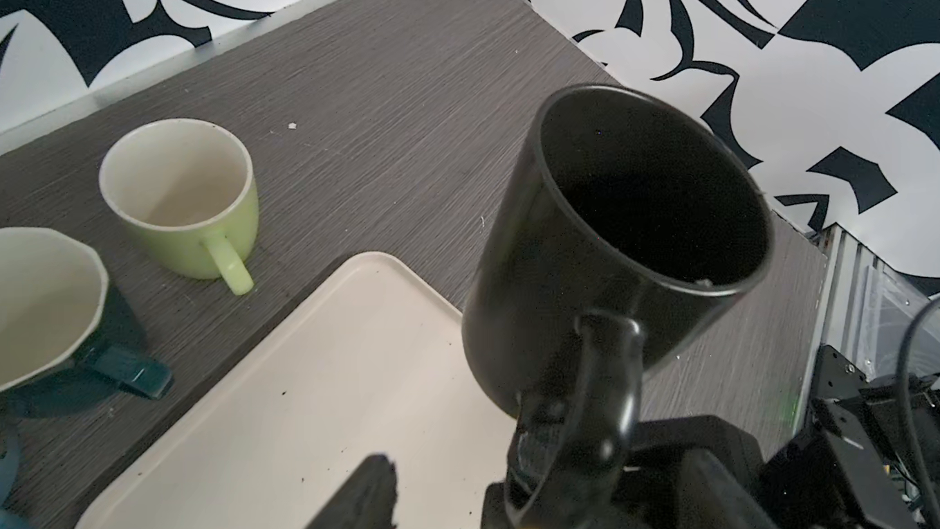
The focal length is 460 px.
Taking rightward in the camera view as positive, is the sideways position of the handle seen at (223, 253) minus that of the gripper positive or negative?
negative

Hooking the handle and towing it leftward across the picture would take it which way, toward the centre or away from the centre?
away from the centre

Which has less clearance from the photo's top edge, the mug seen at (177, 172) or the handle?
the mug

To move the mug to the centre of the picture, should it be slid left or right?
right

Which side should I shove the mug from, left or right, so it slides out of the frame across the more distant side edge?
left

